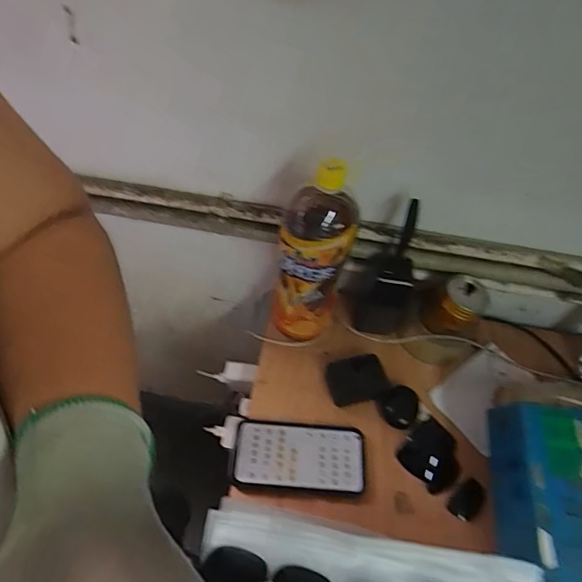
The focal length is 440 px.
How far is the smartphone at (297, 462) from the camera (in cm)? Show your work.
Edges: (231, 453), (364, 463)
Physical span parallel to the image plane: about 16.5 cm
Span in pixels = sqrt((364 - 231)^2 + (463 - 453)^2) = 133 px
Depth = focal length * physical span / span in pixels = 440 * 16.5 / 133 = 54.6 cm
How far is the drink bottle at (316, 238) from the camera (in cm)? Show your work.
Edges: (343, 160), (286, 337)
Physical span parallel to the image plane: about 23.0 cm
Span in pixels = sqrt((343 - 286)^2 + (337 - 160)^2) = 186 px
Depth = focal length * physical span / span in pixels = 440 * 23.0 / 186 = 54.4 cm
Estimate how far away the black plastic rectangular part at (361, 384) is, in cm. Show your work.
Edges: (327, 386), (385, 373)
Physical span parallel to the image plane: about 8.3 cm
Span in pixels = sqrt((385 - 327)^2 + (386 - 373)^2) = 59 px
Depth = focal length * physical span / span in pixels = 440 * 8.3 / 59 = 61.9 cm
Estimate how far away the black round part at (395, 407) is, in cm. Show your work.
Edges: (398, 384), (398, 429)
Physical span parallel to the image plane: about 6.0 cm
Span in pixels = 429 - 384 = 45 px
Depth = focal length * physical span / span in pixels = 440 * 6.0 / 45 = 58.7 cm
